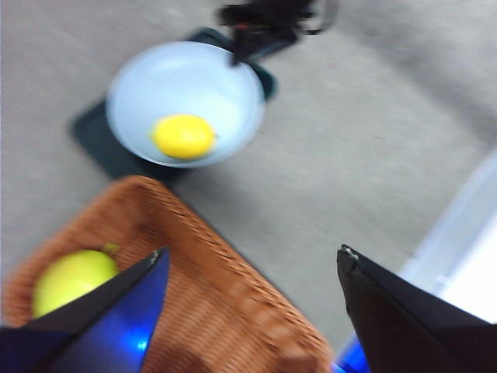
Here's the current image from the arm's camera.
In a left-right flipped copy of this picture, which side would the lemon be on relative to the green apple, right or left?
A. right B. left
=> B
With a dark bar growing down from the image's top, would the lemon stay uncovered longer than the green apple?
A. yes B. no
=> B
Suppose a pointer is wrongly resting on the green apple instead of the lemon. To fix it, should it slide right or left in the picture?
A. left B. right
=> B
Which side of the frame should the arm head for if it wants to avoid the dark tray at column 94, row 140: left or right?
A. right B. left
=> A
